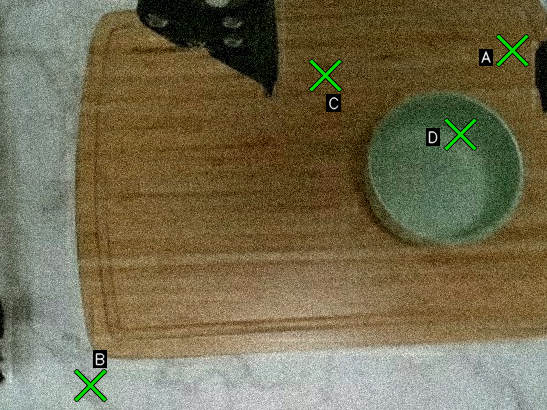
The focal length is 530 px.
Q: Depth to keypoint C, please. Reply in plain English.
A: Close to 45.1 cm.
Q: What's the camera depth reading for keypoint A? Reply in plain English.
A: Approximately 45.4 cm.
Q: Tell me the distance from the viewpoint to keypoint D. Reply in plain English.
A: That's 42.6 cm.
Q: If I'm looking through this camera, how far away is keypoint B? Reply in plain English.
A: Its depth is about 41.6 cm.
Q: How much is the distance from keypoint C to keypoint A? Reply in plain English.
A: I'd say 16.7 cm.
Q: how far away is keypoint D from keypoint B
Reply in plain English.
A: My estimate is 35.4 cm.
